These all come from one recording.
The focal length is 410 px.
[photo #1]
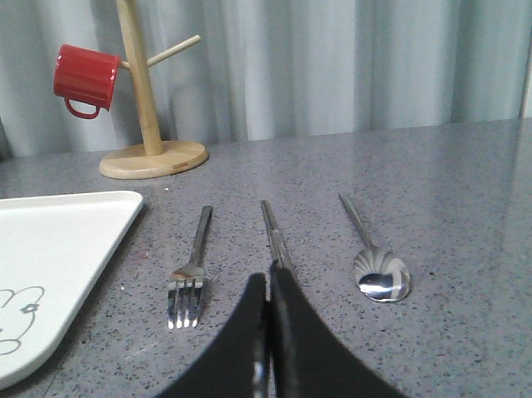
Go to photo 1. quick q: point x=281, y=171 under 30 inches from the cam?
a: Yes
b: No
a
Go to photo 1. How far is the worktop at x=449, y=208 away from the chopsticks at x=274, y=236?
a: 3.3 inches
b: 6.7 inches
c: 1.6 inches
b
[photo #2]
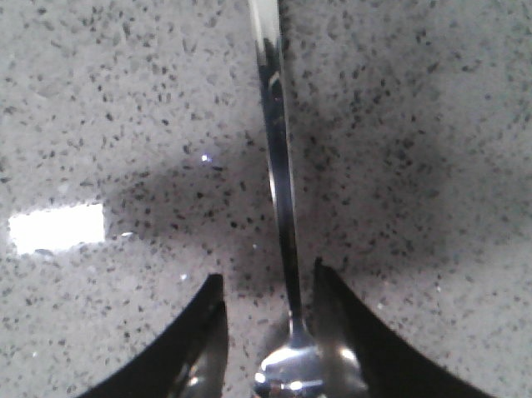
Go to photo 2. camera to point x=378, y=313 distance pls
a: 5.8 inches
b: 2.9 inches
a
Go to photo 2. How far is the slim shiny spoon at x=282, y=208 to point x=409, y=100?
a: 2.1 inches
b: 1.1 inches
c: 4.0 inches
a
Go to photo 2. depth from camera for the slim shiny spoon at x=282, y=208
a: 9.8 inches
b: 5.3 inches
b
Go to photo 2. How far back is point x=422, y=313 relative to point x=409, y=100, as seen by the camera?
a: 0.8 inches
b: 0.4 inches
a
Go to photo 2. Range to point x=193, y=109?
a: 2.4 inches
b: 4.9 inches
b
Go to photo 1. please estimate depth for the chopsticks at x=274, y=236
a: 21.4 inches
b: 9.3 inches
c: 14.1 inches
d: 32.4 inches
c
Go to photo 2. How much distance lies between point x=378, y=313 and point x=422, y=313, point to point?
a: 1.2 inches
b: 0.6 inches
b
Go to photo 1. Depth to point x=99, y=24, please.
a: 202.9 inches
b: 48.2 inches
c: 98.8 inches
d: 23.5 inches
d
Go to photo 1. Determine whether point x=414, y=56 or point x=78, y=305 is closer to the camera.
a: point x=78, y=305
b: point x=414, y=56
a
